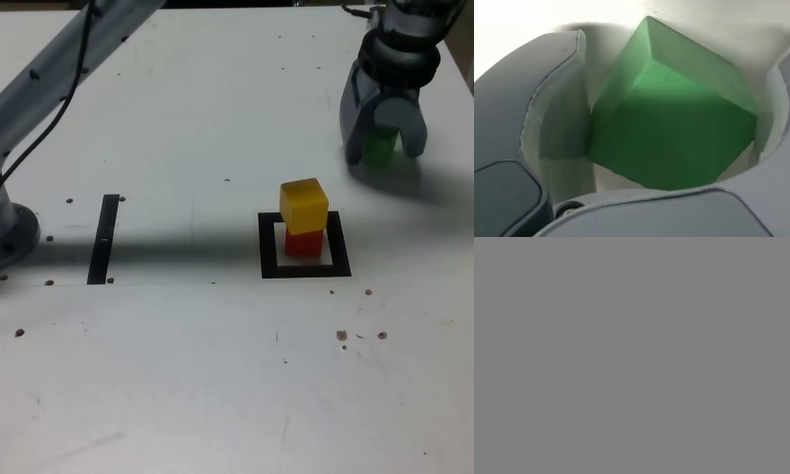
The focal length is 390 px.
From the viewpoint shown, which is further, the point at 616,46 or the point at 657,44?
the point at 616,46

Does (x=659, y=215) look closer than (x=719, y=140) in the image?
Yes

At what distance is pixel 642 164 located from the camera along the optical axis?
124 millimetres

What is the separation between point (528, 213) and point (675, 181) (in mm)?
68

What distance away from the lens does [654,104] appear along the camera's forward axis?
0.113 meters

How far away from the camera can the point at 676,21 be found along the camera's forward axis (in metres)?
0.141

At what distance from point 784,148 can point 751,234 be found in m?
0.020

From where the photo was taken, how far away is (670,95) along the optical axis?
0.367ft

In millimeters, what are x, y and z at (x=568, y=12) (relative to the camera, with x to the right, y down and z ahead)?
(-24, -39, 141)

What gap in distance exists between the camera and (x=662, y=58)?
111 mm

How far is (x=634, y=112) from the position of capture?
0.377 ft

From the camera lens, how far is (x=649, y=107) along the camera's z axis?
0.114 metres

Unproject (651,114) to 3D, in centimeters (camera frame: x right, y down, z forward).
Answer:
(0.5, -0.2, 11.5)

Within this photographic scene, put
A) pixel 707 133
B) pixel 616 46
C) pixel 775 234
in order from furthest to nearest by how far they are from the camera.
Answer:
pixel 616 46 > pixel 707 133 > pixel 775 234

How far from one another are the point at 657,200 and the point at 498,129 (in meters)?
0.037

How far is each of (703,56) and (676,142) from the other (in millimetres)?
32

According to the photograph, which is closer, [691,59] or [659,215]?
[659,215]

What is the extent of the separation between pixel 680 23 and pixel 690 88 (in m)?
0.040

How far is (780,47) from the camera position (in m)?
0.145

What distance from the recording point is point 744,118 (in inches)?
4.53

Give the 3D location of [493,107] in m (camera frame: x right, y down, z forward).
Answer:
(-0.031, -0.002, 0.086)

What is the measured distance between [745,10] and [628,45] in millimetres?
42

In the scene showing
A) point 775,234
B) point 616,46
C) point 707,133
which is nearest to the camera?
point 775,234
